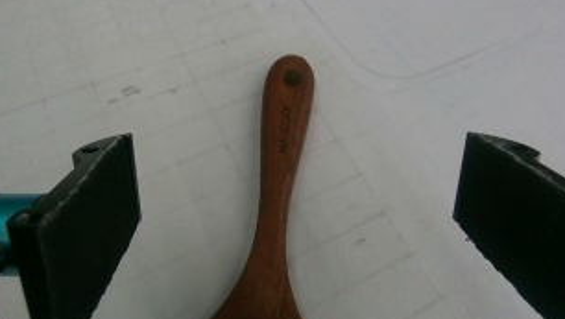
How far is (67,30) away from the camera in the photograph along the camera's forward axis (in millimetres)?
202

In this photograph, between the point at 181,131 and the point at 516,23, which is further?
the point at 516,23

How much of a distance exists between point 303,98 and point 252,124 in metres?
0.027

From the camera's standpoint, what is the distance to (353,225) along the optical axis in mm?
170

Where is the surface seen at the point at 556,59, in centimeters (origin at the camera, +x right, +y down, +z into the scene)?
(14.8, -5.4, 22.5)

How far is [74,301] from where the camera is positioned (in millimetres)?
68

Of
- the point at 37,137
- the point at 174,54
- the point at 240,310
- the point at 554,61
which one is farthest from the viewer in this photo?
the point at 554,61

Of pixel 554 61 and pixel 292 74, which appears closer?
pixel 292 74

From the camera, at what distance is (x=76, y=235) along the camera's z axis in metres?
0.069

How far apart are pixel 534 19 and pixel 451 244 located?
157mm

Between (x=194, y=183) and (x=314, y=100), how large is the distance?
0.071 meters

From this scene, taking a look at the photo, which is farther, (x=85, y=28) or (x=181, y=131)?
(x=85, y=28)

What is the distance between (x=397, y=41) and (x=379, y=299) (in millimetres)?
136

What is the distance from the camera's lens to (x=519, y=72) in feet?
0.716

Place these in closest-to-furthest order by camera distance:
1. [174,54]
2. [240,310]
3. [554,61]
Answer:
[240,310]
[174,54]
[554,61]

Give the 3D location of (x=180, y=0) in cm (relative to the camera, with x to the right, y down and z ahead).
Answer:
(-5.8, -9.0, 22.0)

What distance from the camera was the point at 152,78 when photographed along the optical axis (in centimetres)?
19.4

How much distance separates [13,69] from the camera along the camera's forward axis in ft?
0.618

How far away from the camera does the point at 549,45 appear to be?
23.0cm

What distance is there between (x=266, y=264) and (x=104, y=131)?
0.314 ft

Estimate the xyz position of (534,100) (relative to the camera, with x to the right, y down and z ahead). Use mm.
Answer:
(127, -30, 210)

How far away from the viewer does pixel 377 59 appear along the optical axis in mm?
213

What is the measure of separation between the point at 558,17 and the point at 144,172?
249mm
